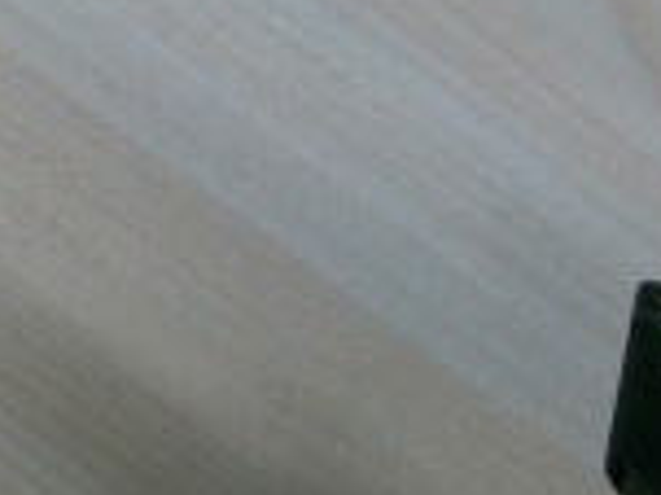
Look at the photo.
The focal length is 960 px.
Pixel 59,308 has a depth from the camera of 0.14 m.
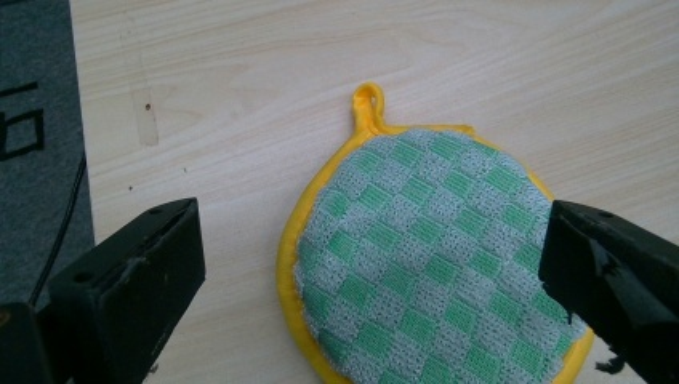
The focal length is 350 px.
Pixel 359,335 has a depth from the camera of 0.12 m.
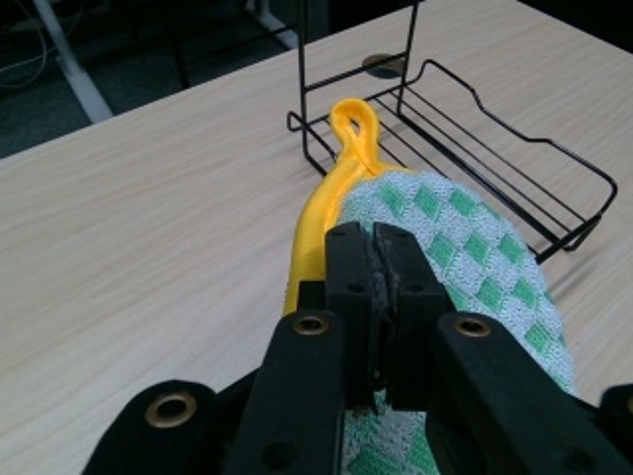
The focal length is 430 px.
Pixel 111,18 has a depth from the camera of 1.81 m.
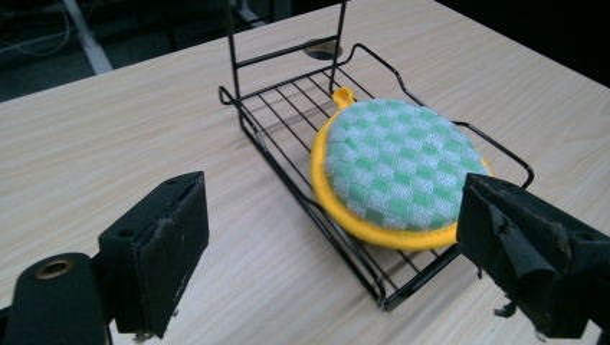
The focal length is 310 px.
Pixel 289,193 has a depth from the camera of 0.25 m.
